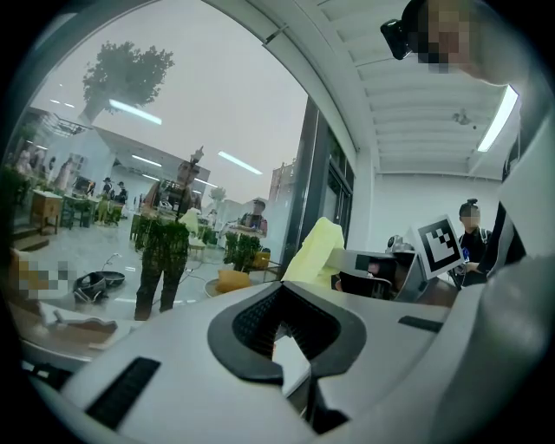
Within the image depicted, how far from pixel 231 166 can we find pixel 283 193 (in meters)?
0.440

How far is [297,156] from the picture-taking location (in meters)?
1.071

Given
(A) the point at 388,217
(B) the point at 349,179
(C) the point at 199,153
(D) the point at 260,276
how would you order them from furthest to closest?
1. (A) the point at 388,217
2. (B) the point at 349,179
3. (D) the point at 260,276
4. (C) the point at 199,153

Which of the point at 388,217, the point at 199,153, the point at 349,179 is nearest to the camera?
the point at 199,153

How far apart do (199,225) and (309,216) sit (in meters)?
0.701

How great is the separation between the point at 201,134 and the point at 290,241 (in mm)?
907

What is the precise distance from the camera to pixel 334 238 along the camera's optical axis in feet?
0.569

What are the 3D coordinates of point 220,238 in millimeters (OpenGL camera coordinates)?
(-331, -109, -707)

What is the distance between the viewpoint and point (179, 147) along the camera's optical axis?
20.99 inches

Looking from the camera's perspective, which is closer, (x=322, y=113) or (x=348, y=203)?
(x=322, y=113)

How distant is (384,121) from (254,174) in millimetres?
1931

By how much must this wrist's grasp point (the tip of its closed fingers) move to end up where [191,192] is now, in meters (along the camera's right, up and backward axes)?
(-0.470, 0.191, -0.500)

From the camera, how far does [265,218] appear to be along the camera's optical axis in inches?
36.84

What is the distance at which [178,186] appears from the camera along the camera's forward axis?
558mm

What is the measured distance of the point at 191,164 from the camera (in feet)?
1.937

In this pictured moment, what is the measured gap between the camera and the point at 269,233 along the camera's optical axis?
3.116 ft

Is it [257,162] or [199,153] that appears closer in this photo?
[199,153]

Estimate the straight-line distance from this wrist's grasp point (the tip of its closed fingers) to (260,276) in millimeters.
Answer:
826

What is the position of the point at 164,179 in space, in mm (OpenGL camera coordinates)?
(-557, 191, -504)

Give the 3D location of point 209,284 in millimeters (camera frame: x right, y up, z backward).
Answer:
(-361, -340, -595)

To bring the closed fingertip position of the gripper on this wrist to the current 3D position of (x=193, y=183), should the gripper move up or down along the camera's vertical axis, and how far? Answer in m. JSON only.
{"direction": "up", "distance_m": 0.244}

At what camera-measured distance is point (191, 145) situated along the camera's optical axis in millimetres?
572

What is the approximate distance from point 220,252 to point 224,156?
571 mm

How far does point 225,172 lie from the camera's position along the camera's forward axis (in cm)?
73.4

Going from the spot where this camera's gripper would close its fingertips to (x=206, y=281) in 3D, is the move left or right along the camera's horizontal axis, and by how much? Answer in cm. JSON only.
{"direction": "left", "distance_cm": 38.0}

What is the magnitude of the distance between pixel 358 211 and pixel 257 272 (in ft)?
4.669

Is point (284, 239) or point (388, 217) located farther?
point (388, 217)
